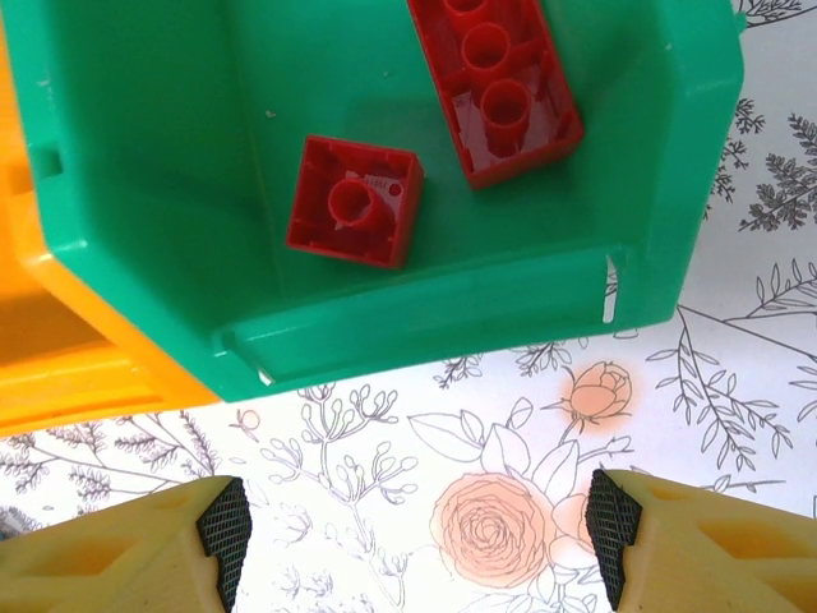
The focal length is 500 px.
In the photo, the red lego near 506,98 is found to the right of the gripper.
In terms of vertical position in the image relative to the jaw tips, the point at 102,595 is further down.
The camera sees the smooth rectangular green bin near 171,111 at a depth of 5 in.
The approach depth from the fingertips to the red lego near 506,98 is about 3 in.
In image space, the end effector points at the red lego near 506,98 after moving up.
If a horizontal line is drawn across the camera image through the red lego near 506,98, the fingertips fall below it.
